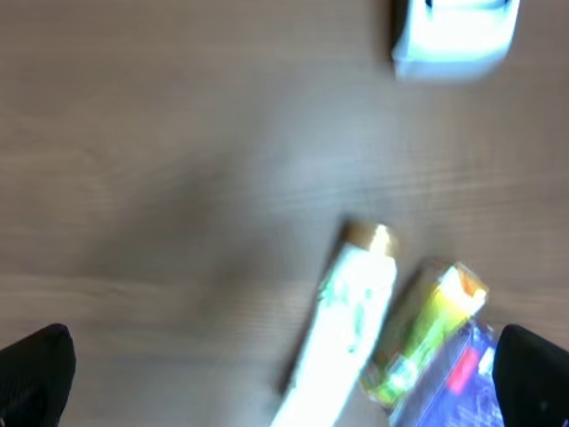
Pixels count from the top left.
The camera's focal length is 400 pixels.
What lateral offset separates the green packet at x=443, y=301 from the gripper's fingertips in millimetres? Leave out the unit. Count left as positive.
-138
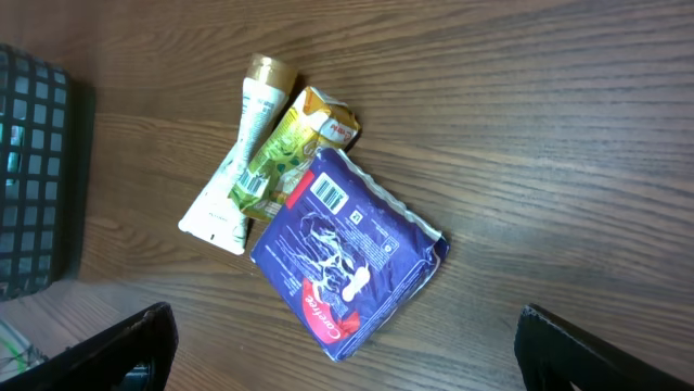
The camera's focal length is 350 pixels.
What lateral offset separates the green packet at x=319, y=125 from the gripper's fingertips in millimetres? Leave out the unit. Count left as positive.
+22
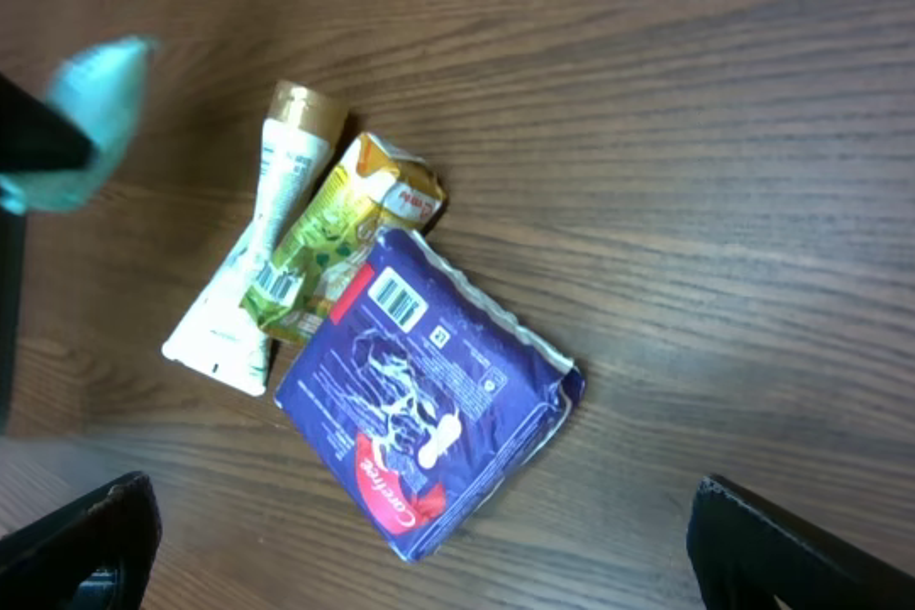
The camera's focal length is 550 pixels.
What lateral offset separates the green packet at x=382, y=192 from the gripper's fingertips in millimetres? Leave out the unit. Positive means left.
+22
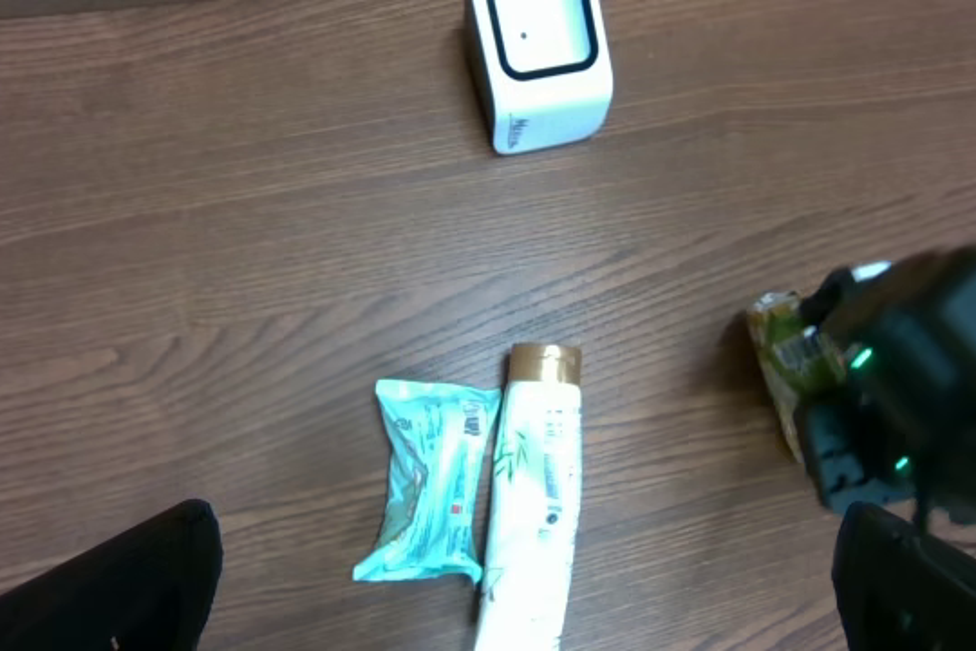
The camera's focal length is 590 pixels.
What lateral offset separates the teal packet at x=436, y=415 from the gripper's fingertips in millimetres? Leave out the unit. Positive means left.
+53
